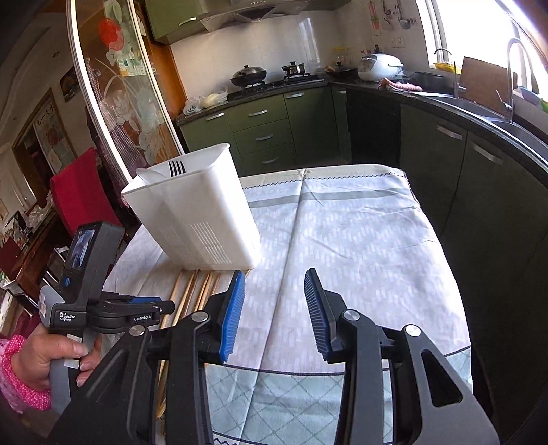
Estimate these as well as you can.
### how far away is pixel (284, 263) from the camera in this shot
Maybe 27.8cm.

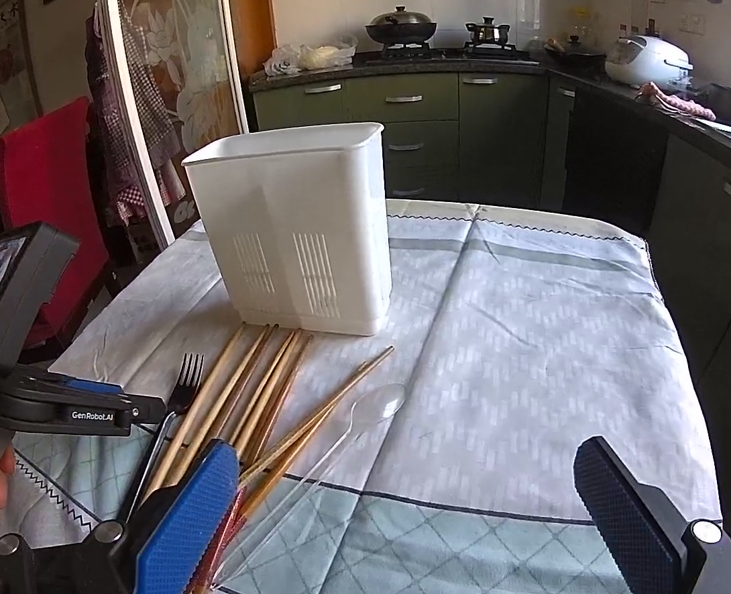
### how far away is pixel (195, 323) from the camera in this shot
Maybe 37.9cm.

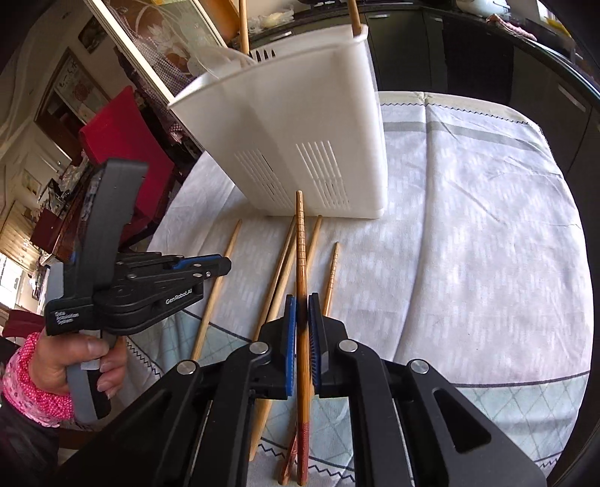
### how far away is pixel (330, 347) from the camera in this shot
Maybe 8.2cm.

